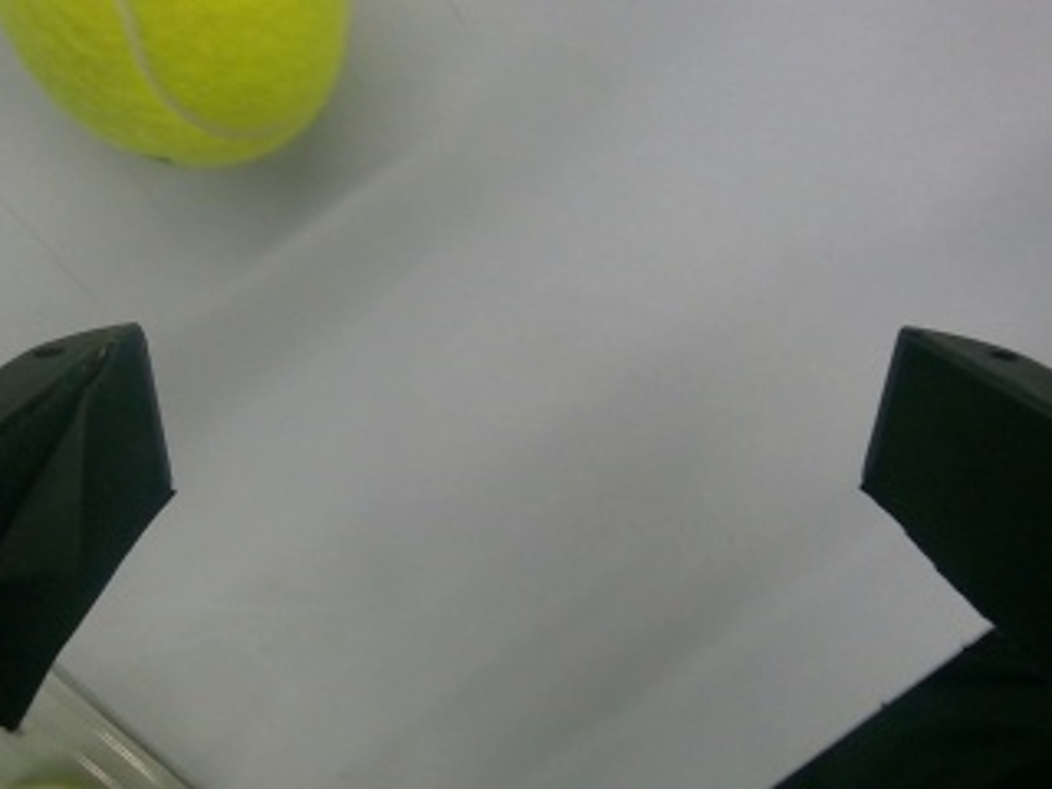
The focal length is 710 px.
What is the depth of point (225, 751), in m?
0.223
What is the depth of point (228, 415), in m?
0.199
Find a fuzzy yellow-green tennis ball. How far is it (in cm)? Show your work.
Position in the image: (192, 77)
Opposite edges: (41, 82), (333, 82)
Span in the image = 333 − 41 = 292 px
True span ≈ 5.3 cm
Distance from the camera = focal length × true span / span in the image = 710 × 5.3 / 292 = 12.9 cm
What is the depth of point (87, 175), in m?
0.179
